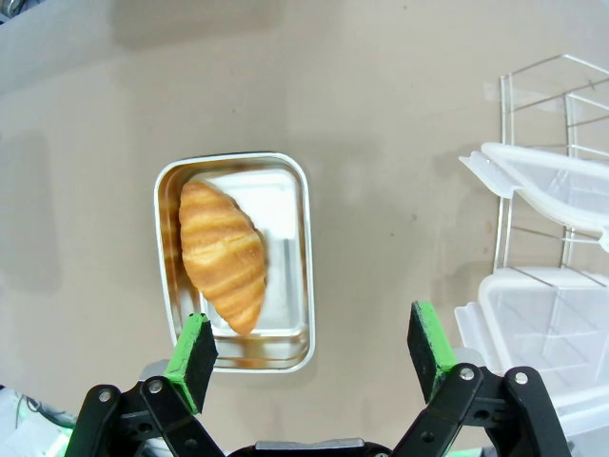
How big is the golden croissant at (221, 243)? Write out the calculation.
Physical span: about 12.0 cm
Edges: (218, 190), (228, 324)
Apparent span = sqrt((228 - 218)^2 + (324 - 190)^2) = 134 px
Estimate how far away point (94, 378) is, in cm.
36.7
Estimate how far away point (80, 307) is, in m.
0.351
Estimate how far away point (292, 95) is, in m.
0.299
